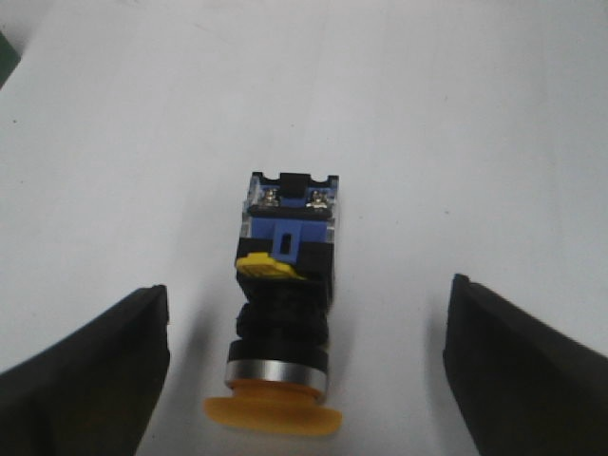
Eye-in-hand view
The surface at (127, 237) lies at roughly 7.3 in from the camera.
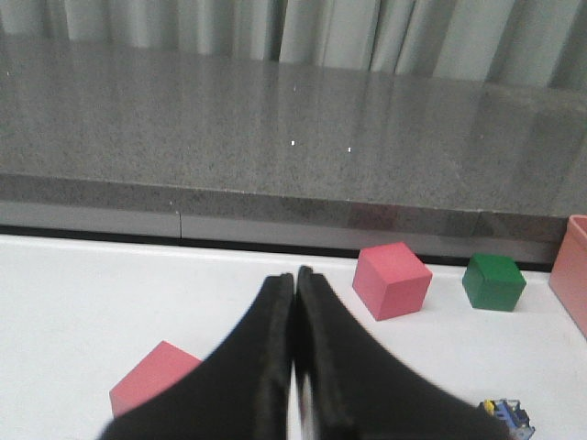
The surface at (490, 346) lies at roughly 19.8 in from the camera.
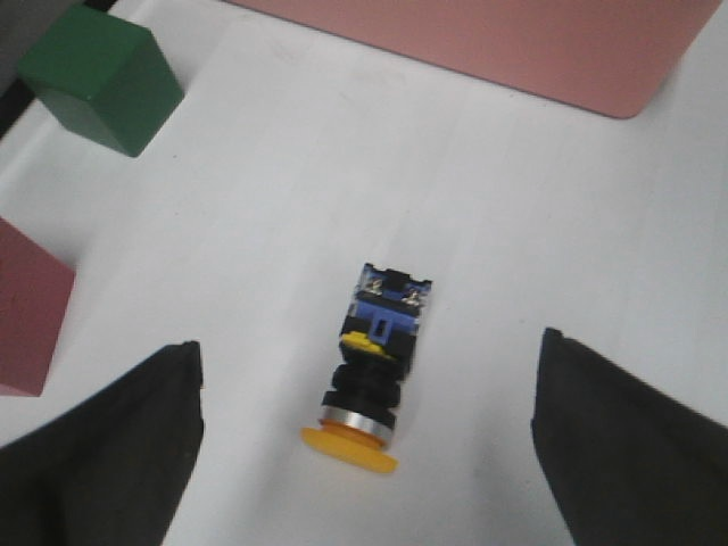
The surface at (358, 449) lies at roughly 7.8 in from the camera.
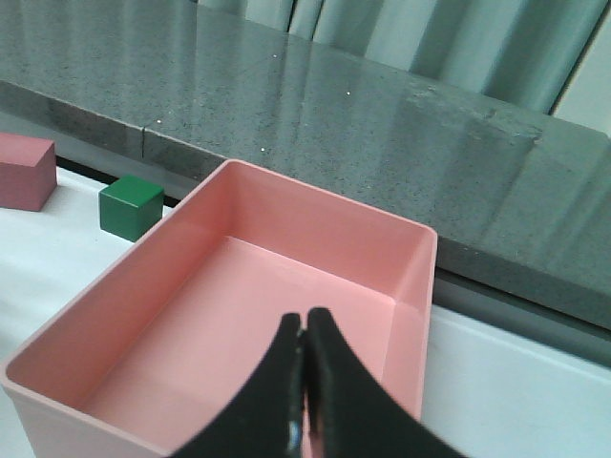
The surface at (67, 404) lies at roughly 13.1 in from the camera.
